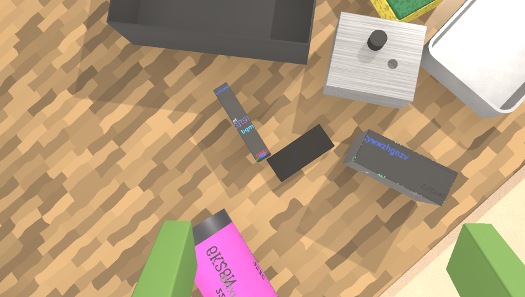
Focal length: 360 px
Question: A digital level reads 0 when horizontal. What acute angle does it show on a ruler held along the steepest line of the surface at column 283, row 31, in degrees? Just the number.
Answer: 0

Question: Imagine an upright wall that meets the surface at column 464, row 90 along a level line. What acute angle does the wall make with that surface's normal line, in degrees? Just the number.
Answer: 90

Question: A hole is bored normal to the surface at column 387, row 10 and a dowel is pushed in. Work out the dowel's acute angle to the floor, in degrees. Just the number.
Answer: 1

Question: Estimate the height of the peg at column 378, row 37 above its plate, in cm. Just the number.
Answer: 1.2

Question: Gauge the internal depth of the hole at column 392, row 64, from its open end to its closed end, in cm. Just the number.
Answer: 1.2

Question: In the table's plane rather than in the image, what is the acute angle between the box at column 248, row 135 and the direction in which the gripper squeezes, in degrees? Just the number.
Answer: 58

